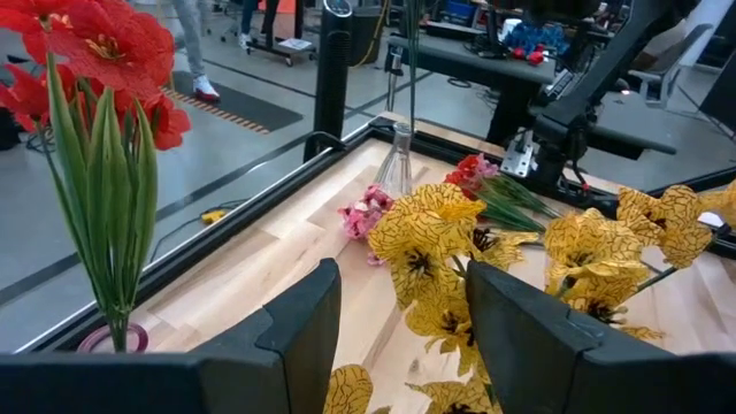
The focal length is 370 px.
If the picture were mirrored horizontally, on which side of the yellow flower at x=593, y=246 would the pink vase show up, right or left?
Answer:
right
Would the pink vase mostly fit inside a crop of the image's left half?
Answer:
yes
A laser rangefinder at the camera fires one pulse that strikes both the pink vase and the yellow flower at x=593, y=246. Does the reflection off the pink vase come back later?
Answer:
yes
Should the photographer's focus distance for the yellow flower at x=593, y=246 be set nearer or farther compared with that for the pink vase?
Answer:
nearer
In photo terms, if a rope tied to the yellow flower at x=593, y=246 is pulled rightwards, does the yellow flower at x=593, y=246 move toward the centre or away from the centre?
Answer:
away from the centre
